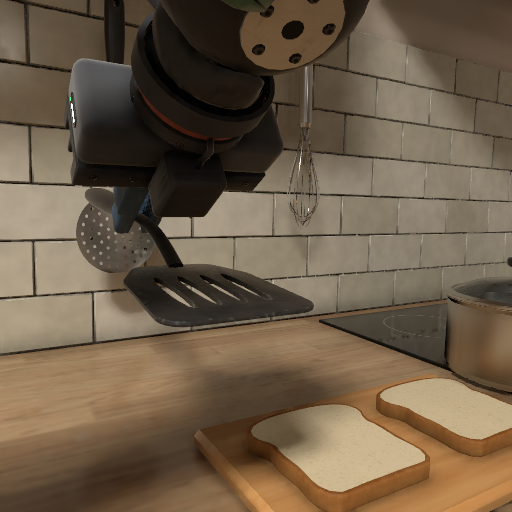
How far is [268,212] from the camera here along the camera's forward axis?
78.7 centimetres

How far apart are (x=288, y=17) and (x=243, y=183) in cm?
13.9

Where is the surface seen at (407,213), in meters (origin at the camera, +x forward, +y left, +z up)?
(0.955, -0.314, 0.088)

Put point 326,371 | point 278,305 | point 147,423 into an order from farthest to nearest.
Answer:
point 326,371 → point 147,423 → point 278,305

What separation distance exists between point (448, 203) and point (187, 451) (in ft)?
2.759

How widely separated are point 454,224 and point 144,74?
968 mm

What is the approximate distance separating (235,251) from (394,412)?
1.343ft

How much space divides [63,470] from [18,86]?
0.469m

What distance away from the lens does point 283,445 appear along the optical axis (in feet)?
1.125

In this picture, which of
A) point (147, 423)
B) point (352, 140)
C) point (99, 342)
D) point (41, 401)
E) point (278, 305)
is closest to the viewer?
point (278, 305)

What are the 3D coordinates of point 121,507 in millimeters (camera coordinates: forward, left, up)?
(313, 92, -171)

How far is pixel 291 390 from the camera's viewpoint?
0.518 m

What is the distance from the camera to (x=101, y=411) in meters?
0.456

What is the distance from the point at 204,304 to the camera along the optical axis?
20.3 cm

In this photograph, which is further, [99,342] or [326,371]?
[99,342]

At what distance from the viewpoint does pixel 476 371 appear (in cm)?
53.2

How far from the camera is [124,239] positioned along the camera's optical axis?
1.999 ft

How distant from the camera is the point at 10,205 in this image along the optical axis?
0.592m

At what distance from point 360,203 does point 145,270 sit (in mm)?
690

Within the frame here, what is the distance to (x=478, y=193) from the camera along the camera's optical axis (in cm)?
106.4

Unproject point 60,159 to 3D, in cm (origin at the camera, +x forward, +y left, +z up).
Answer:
(61.6, 26.2, 12.9)

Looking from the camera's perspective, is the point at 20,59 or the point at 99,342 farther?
the point at 99,342

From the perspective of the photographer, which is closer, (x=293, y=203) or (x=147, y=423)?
(x=147, y=423)
